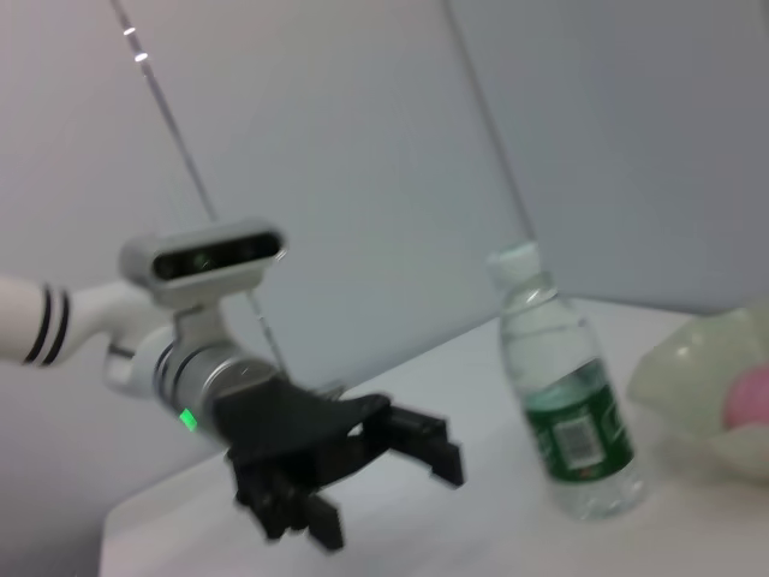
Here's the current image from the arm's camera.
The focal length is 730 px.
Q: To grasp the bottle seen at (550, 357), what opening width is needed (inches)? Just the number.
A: 2.2
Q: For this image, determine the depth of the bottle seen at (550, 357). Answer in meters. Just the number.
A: 0.437
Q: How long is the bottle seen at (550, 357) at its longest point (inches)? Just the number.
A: 7.0
